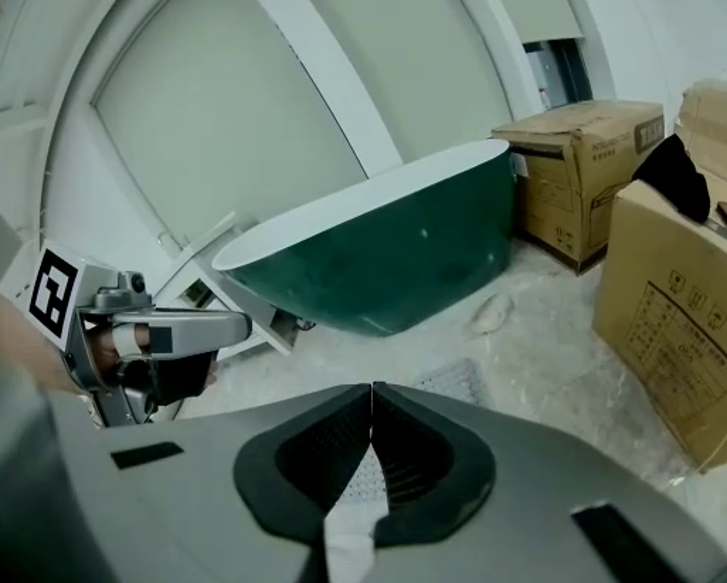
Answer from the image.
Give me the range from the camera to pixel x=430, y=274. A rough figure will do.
72 cm
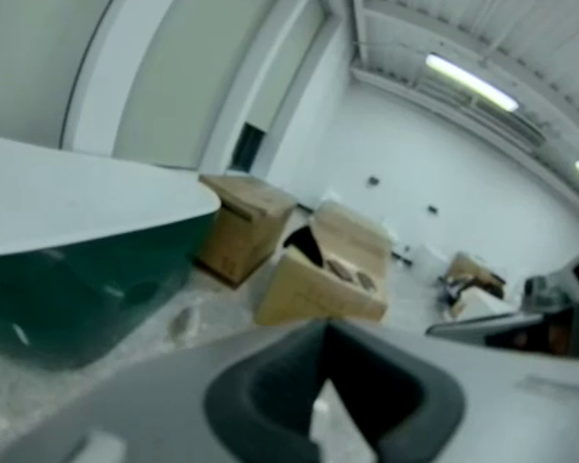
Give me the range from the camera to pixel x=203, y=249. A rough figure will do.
126 cm
